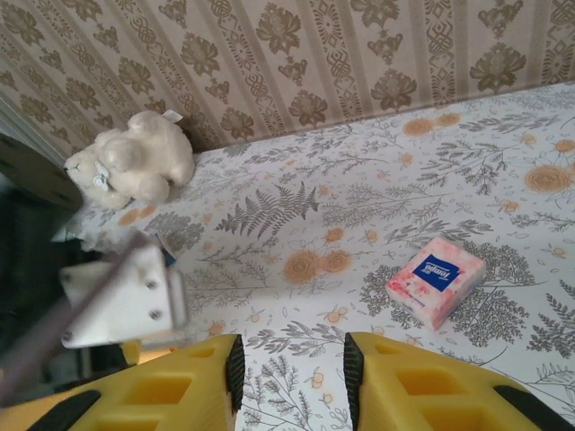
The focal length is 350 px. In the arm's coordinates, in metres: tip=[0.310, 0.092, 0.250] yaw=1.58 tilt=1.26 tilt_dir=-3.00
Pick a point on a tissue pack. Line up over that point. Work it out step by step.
Tissue pack: pixel (436, 278)
Where the gripper would land: below the picture
Offset right in the picture ≈ 0.061 m
Offset up in the picture ≈ 0.140 m
Picture right, in the arm's axes = (cos(yaw), sin(yaw)) = (cos(1.58), sin(1.58)) = (-0.009, 1.000)
Picture up, in the arm's axes = (-sin(yaw), cos(yaw)) = (-1.000, -0.009)
Move = offset right * picture right + offset up * picture up = 0.061 * (-0.009, 1.000) + 0.140 * (-1.000, -0.009) = (-0.141, 0.060) m
Goal = tip + move = (0.310, 0.092) + (-0.141, 0.060) = (0.169, 0.152) m
Distance to move = sqrt((-0.141)^2 + 0.060^2) = 0.153 m
Lined up before the move (within 0.02 m)? 0.153 >= 0.02, so no
